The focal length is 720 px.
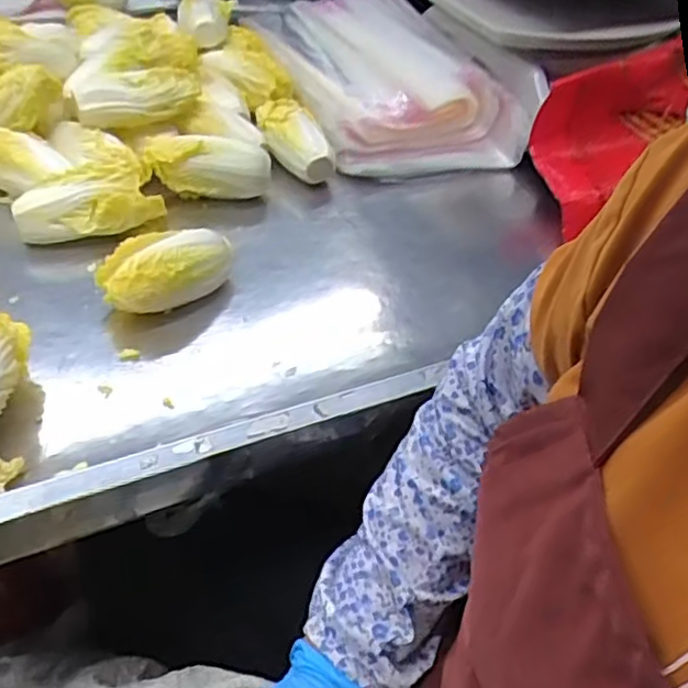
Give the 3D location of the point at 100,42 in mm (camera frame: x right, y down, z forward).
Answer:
(-253, -313, 746)

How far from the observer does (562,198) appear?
701 mm

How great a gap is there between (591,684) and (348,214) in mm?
531

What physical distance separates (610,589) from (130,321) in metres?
0.43

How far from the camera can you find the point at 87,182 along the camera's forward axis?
0.62m

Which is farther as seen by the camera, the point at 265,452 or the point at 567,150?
the point at 567,150

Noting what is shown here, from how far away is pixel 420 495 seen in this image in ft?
1.46

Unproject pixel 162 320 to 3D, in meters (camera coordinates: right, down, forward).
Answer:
(-0.146, -0.019, 0.577)

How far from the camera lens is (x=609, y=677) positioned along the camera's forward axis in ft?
0.76

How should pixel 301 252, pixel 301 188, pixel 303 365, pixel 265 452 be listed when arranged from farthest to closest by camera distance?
pixel 301 188 → pixel 301 252 → pixel 303 365 → pixel 265 452

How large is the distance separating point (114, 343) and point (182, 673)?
9.86 inches

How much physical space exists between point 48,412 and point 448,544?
285mm

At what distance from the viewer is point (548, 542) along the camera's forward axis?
266mm

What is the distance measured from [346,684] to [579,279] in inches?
10.72

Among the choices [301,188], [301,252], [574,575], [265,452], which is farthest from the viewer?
[301,188]

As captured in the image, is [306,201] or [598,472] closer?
[598,472]

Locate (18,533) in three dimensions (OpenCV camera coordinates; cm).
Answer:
(-19.0, 11.1, 42.0)

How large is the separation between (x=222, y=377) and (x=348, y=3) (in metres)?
0.63

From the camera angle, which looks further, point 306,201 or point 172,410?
point 306,201

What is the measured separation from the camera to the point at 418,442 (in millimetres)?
458

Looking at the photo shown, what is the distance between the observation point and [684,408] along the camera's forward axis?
0.23 meters

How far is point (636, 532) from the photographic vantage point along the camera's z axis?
233 millimetres

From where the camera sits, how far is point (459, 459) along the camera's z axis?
17.18 inches
